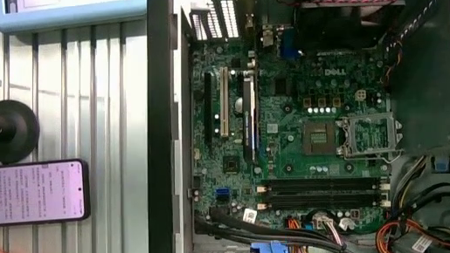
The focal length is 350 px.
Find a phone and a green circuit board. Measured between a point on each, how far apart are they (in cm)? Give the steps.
Phone: pixel (40, 191), depth: about 44.0 cm
Green circuit board: pixel (306, 92), depth: about 43.4 cm
Offset in the image plane: about 36.2 cm
Depth offset = 44.0 - 43.4 = 0.6 cm
Distance = sqrt(offset in the image plane^2 + depth offset^2) = sqrt(36.2^2 + 0.6^2) = 36.2 cm
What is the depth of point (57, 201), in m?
0.44
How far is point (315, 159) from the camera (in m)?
0.43
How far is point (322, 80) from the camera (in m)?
0.43
